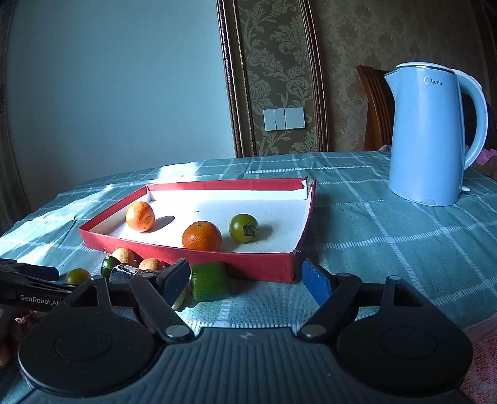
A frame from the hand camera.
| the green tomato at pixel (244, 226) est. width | 3.4 cm. |
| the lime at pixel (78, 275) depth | 19.3 cm. |
